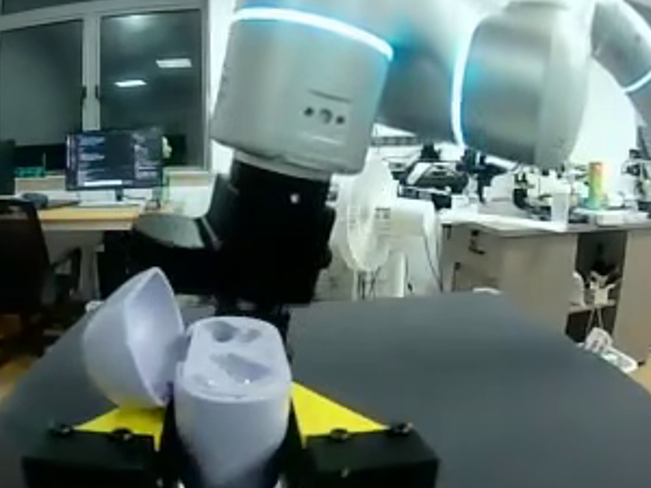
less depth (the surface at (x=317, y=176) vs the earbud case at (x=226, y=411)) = the earbud case at (x=226, y=411)
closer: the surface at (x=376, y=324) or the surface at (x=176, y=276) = the surface at (x=176, y=276)
